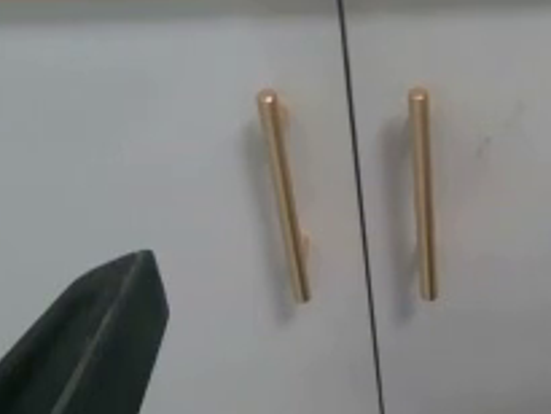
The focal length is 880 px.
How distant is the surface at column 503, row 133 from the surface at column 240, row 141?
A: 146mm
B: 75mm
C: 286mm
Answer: A
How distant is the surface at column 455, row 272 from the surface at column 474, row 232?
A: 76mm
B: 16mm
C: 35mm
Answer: C
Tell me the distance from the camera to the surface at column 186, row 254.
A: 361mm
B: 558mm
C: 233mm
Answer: B
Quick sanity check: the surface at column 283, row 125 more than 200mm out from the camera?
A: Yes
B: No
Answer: A
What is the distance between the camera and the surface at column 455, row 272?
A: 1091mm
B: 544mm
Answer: B
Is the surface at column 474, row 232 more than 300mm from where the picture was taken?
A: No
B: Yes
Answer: B
